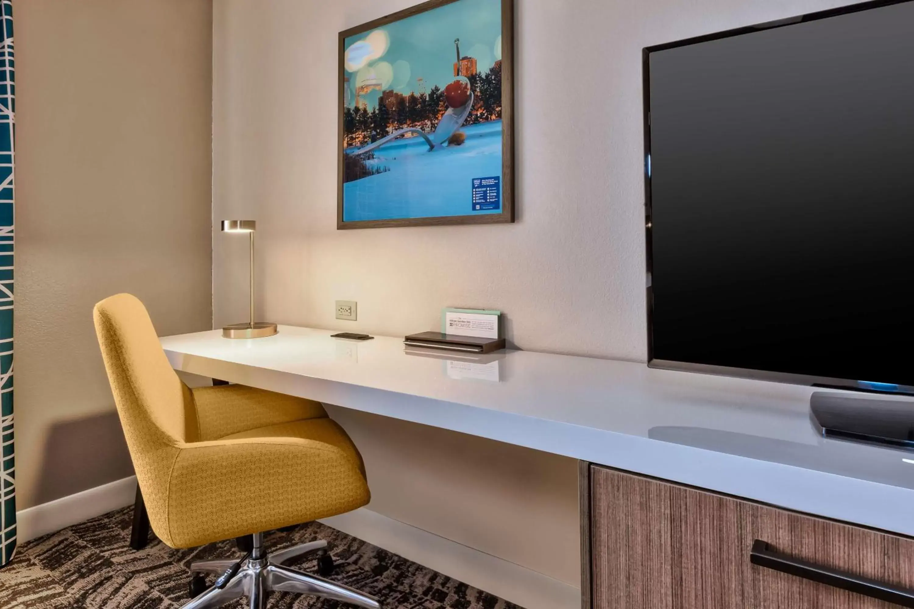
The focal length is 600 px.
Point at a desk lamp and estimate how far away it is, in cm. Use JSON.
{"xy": [250, 325], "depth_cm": 225.9}
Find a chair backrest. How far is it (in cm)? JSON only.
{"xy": [144, 396], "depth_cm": 139.0}
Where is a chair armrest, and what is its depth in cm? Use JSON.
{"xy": [258, 487], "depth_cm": 142.6}
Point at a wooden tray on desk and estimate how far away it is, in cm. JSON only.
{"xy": [454, 342], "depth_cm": 179.9}
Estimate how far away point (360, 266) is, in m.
2.230
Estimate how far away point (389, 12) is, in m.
2.127
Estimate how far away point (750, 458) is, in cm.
98.5
